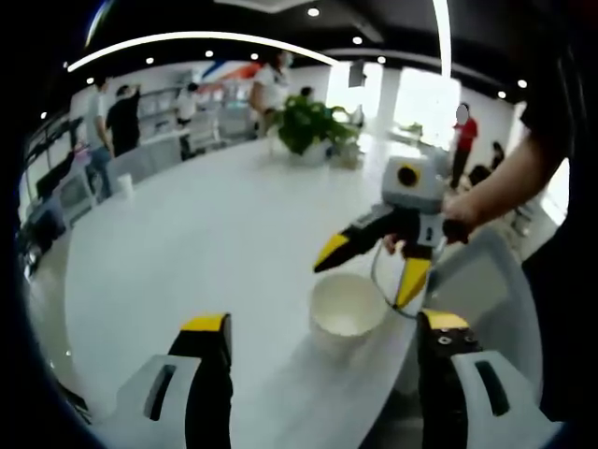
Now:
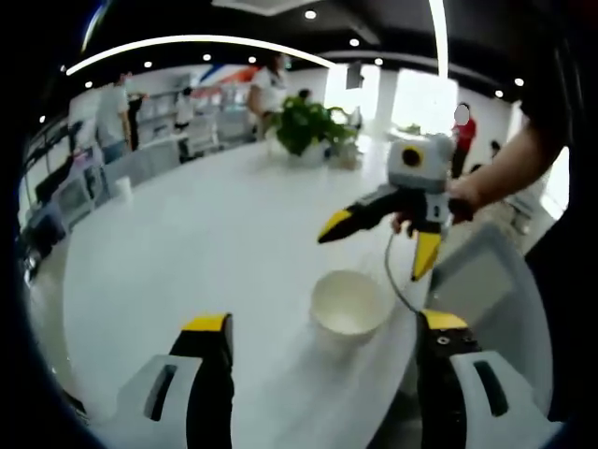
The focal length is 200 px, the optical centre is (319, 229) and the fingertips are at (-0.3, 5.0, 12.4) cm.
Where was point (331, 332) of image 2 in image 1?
[329, 334]
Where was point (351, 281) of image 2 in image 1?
[351, 283]
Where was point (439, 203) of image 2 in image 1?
[433, 225]
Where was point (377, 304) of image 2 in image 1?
[375, 305]
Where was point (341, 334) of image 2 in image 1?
[339, 335]
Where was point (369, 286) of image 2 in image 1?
[368, 288]
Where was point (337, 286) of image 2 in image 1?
[337, 289]
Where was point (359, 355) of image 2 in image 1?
[356, 356]
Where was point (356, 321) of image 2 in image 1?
[354, 322]
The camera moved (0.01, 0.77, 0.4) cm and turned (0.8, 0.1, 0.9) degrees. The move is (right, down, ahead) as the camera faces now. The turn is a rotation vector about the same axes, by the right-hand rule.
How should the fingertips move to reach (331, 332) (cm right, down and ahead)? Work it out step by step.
Match in image 1: (329, 334)
Lens distortion: small
With the camera's turn undone = (329, 334) rotated by (-0.8, -0.1, -0.9) degrees = (330, 337)
Disparity in y = 337 − 332 = 5 px, too small to triangulate
Depth ≈ 15.8 cm
Right of the camera ≈ 1.1 cm
Down from the camera ≈ 9.0 cm
From the fingertips = (right, down, depth) − fingertips = (1.1, 9.0, 15.8) − (-0.3, 5.0, 12.4) = (1.4, 4.0, 3.4) cm
Between the fingers? no
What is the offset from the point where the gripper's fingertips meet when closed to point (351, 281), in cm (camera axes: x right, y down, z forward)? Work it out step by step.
Match in image 1: (351, 283)
Lens distortion: small
With the camera's turn undone = (351, 283) rotated by (-0.8, -0.1, -0.9) degrees = (352, 285)
Disparity in y = 285 − 281 = 4 px, too small to triangulate
Depth ≈ 20.5 cm
Right of the camera ≈ 3.5 cm
Down from the camera ≈ 5.4 cm
From the fingertips = (right, down, depth) − fingertips = (3.5, 5.4, 20.5) − (-0.3, 5.0, 12.4) = (3.8, 0.4, 8.1) cm
Between the fingers? no
